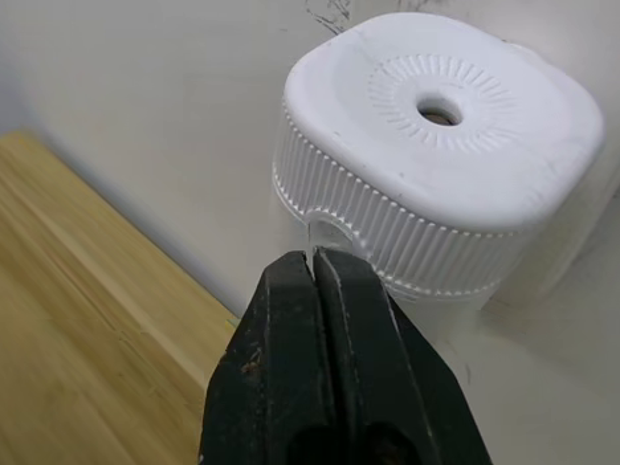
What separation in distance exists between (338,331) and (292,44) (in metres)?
0.169

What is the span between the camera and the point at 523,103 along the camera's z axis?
104 millimetres

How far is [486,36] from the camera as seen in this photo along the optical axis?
0.118m

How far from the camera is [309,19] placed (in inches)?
7.87

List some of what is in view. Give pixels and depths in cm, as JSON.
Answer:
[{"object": "mosquito repellent heater", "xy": [441, 147], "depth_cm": 9.6}]

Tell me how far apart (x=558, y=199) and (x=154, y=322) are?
12.49 inches

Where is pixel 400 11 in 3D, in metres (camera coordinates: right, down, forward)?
(0.025, -0.062, 0.145)

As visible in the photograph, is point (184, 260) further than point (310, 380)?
Yes

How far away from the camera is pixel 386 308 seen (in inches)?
2.94

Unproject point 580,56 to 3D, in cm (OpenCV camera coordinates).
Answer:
(6.2, -4.0, 12.1)

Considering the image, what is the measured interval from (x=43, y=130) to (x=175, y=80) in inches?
10.39

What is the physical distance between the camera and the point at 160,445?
0.991 ft

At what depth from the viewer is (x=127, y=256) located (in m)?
0.402

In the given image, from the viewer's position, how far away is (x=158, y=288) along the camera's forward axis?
0.384 m

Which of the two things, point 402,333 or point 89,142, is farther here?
point 89,142

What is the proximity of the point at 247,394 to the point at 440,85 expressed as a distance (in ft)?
0.245

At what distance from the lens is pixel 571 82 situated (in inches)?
4.54

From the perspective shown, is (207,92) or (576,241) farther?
(207,92)
